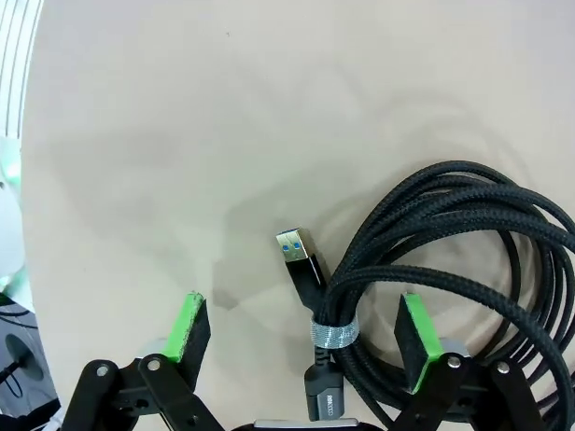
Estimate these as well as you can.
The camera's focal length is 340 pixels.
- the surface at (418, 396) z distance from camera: 8 centimetres
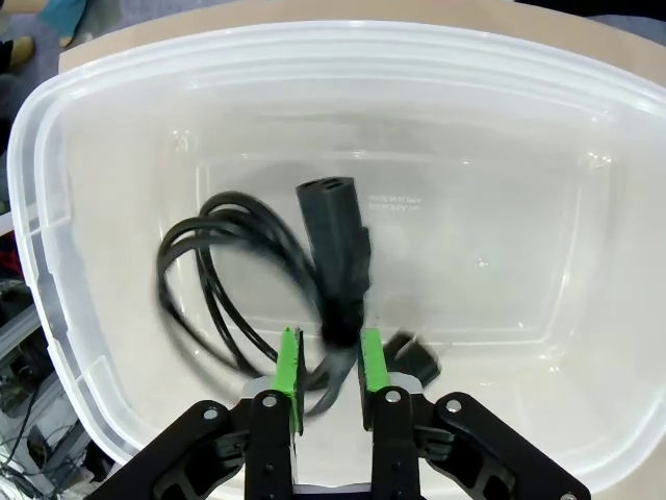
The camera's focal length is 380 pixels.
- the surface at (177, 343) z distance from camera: 24 centimetres
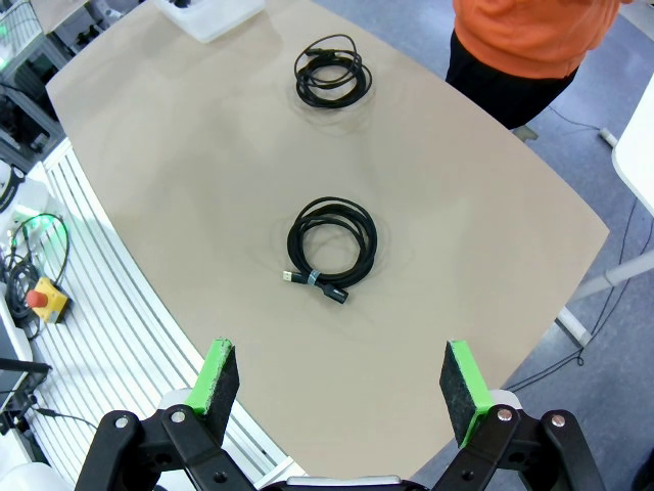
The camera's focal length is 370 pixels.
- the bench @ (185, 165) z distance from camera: 60 centimetres
